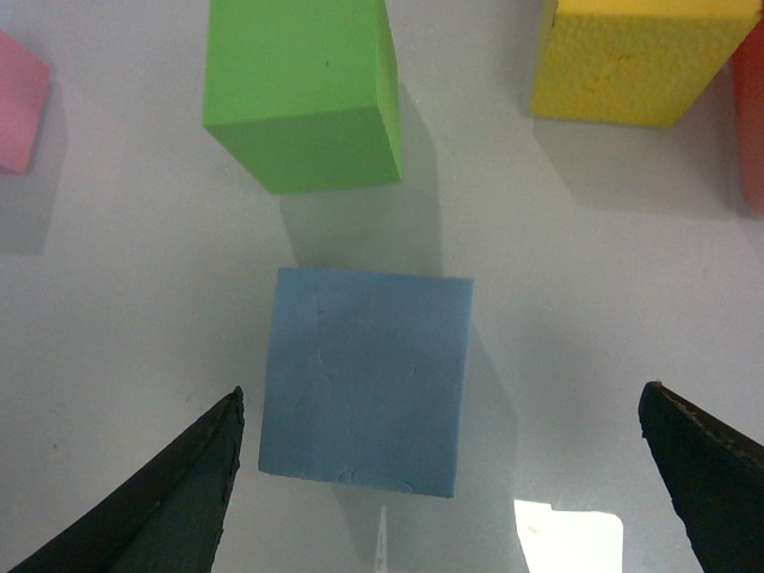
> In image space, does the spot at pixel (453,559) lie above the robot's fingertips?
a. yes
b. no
b. no
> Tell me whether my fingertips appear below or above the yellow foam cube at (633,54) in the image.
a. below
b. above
a. below
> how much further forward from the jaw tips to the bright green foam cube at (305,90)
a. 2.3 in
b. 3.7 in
b. 3.7 in
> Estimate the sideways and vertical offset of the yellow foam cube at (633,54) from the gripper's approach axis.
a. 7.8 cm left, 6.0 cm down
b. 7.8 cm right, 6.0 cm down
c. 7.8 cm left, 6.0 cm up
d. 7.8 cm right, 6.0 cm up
d. 7.8 cm right, 6.0 cm up
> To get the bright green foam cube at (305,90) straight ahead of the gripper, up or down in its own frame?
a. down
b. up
b. up
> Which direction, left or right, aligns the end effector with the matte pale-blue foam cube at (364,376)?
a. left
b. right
a. left
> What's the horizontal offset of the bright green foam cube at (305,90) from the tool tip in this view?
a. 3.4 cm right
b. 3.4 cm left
b. 3.4 cm left
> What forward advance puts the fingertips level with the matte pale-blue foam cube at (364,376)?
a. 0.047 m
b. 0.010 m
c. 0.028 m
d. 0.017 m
c. 0.028 m
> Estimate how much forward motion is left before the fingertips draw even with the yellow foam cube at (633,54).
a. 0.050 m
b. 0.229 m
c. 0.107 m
c. 0.107 m
